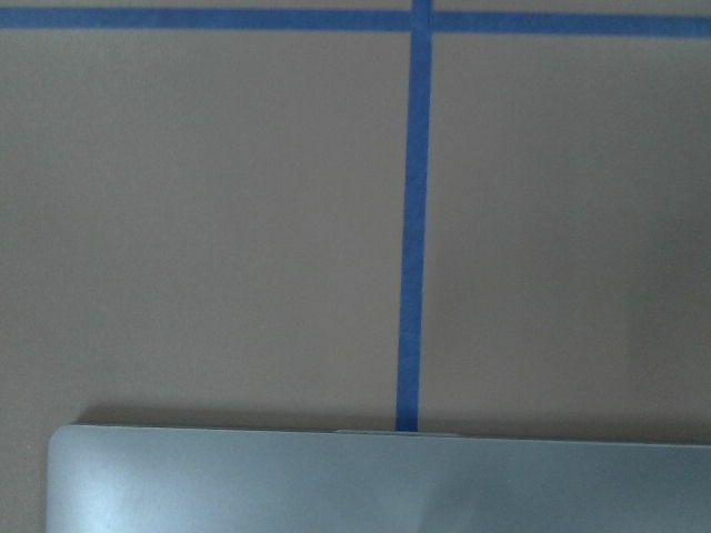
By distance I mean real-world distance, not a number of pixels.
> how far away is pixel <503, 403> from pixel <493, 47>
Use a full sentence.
A straight line from pixel <493, 47> to pixel <503, 403> would be 15.9cm long.
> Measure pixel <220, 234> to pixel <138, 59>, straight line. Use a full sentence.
The segment joining pixel <220, 234> and pixel <138, 59> has a length of 9.0cm.
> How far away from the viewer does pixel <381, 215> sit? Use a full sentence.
The distance between the camera and pixel <381, 215> comes out to 23.2cm.
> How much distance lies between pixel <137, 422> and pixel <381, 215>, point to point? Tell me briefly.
Pixel <137, 422> and pixel <381, 215> are 14.6cm apart.
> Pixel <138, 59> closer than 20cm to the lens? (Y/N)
N
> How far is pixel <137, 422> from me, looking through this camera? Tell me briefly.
The photo places pixel <137, 422> at a depth of 23.5cm.
